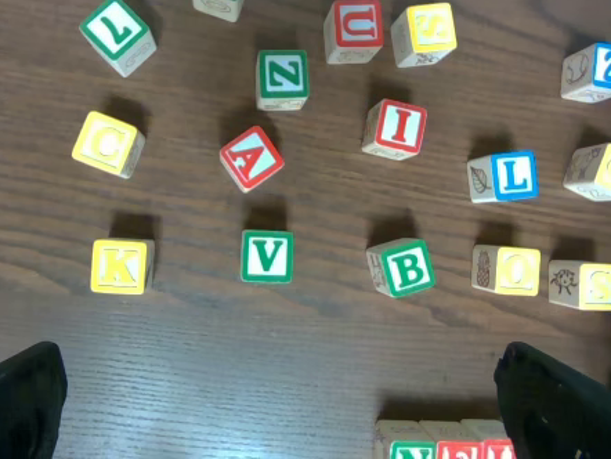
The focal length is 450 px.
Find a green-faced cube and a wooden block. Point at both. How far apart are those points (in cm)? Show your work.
Green-faced cube: pixel (281, 67), depth ≈ 27.3 cm
Wooden block: pixel (603, 174), depth ≈ 29.4 cm
Offset across the image ≈ 22.3 cm
Depth offset = 29.4 - 27.3 = 2.1 cm
Total distance = sqrt(offset across the image^2 + depth offset^2) = sqrt(22.3^2 + 2.1^2) = 22.4 cm
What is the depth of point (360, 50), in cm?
28.5
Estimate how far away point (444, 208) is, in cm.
31.3
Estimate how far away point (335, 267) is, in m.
0.303
